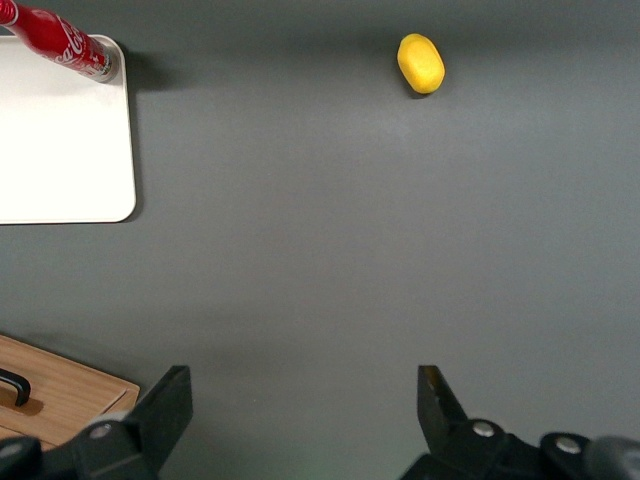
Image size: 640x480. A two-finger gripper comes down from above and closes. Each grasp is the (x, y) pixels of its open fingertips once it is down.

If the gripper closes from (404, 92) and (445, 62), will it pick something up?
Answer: Yes

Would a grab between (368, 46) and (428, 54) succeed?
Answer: No

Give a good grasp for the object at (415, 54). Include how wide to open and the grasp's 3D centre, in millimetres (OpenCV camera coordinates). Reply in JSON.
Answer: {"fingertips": [[395, 45], [442, 85]], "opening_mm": 90, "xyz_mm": [139, -258, 565]}

